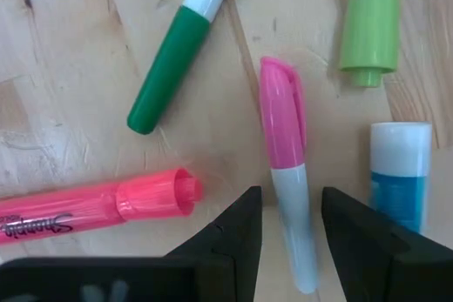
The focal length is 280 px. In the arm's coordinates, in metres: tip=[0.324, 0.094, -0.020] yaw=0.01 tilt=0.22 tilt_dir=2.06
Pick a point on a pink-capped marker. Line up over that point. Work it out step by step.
Pink-capped marker: at (283, 163)
Going straight down, the gripper lands at: (293, 195)
Error right in the image: about -0.003 m
Error up in the image: about 0.016 m
Image right, in the arm's axes = (cos(yaw), sin(yaw)) = (cos(0.01), sin(0.01)) = (1.000, 0.010)
Image up, in the arm's axes = (-sin(yaw), cos(yaw)) = (-0.010, 1.000)
Move = error right * image right + error up * image up = -0.003 * (1.000, 0.010) + 0.016 * (-0.010, 1.000) = (-0.003, 0.016) m
New position = tip + move = (0.324, 0.094) + (-0.003, 0.016) = (0.321, 0.110) m
Length of the move = sqrt((-0.003)^2 + 0.016^2) = 0.016 m
Already lined up (within 0.02 m)? 0.016 < 0.02, so yes
